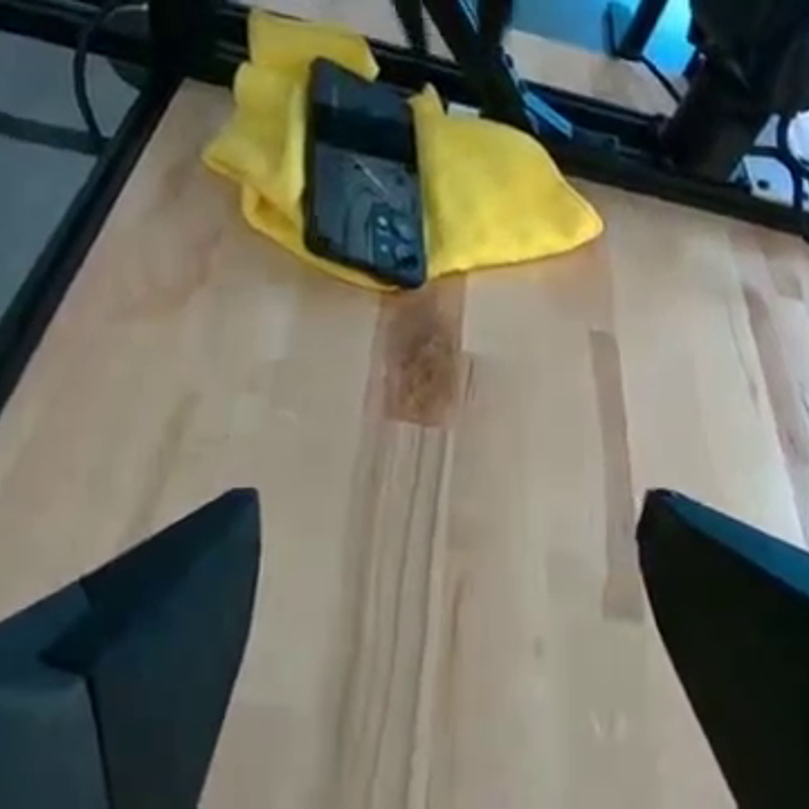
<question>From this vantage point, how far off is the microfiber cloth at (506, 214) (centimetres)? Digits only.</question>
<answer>43.2</answer>
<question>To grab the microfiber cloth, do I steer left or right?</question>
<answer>right</answer>
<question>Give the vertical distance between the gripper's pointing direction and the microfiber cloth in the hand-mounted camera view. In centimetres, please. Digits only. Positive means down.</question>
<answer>-0.8</answer>
